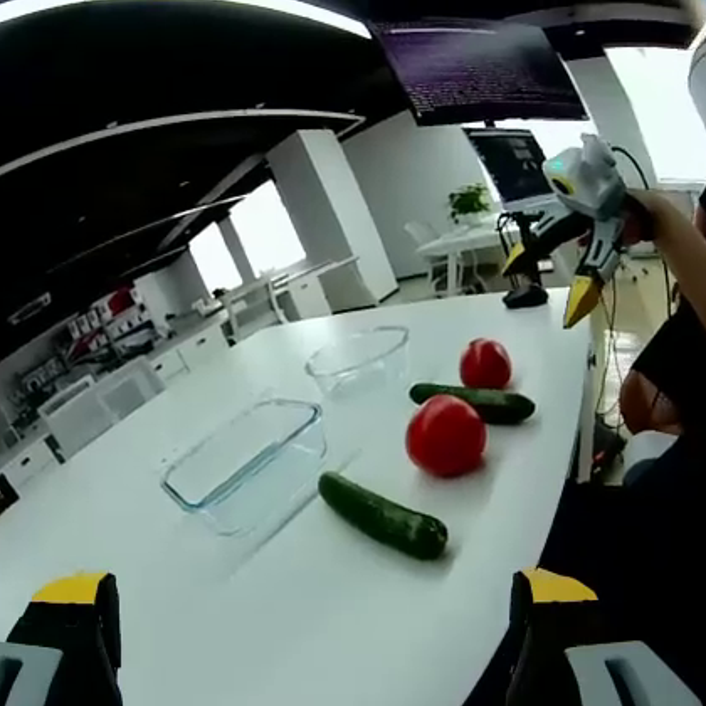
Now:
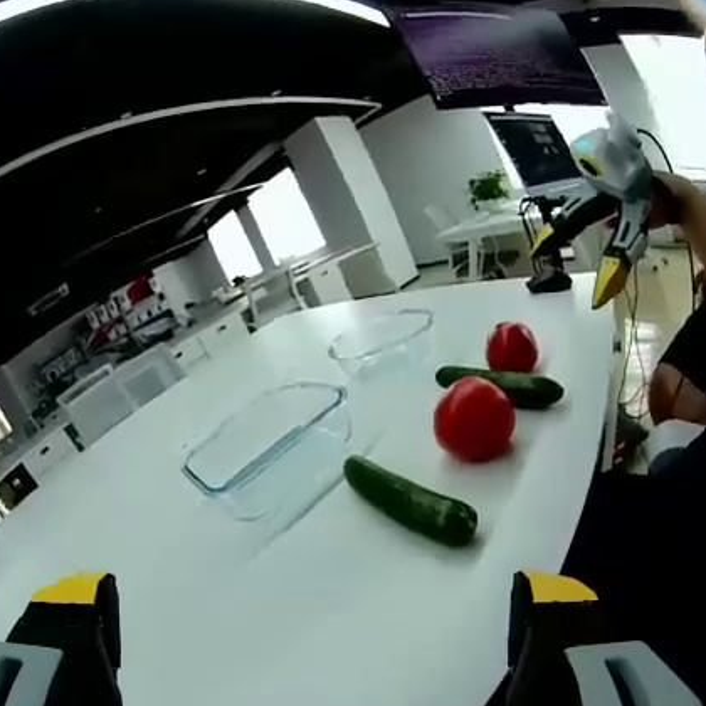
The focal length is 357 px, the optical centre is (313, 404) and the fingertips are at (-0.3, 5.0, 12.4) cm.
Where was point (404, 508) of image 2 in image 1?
[377, 523]
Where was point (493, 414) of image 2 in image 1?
[464, 431]
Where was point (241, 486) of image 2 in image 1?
[218, 502]
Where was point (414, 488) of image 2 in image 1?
[386, 504]
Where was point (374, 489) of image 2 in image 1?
[348, 506]
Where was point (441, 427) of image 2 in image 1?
[413, 444]
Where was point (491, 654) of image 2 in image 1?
[463, 663]
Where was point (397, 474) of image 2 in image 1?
[371, 490]
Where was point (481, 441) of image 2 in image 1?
[452, 457]
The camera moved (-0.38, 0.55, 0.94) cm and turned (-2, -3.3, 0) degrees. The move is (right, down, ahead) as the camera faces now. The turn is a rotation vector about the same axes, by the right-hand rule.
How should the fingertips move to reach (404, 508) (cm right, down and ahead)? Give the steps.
In image 1: (377, 523)
Lens distortion: small
Without the rotation = (377, 523) rotated by (2, 3.3, 0) degrees = (398, 511)
Parallax in x = 398 − 404 = -6 px, too small to triangulate
Depth ≈ 25.2 cm
Right of the camera ≈ 6.8 cm
Down from the camera ≈ 7.8 cm
Offset = (right, down, depth) − fingertips = (6.8, 7.8, 25.2) − (-0.3, 5.0, 12.4) = (7.1, 2.8, 12.8) cm
Is that point where the fingertips would close? no
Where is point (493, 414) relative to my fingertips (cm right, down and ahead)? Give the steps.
In image 1: (464, 431)
Lens distortion: too large to triangulate
Depth ≈ 26.5 cm
Right of the camera ≈ 14.8 cm
Down from the camera ≈ 0.8 cm
Offset = (right, down, depth) − fingertips = (14.8, 0.8, 26.5) − (-0.3, 5.0, 12.4) = (15.1, -4.2, 14.1) cm
Is that point where the fingertips would close? no
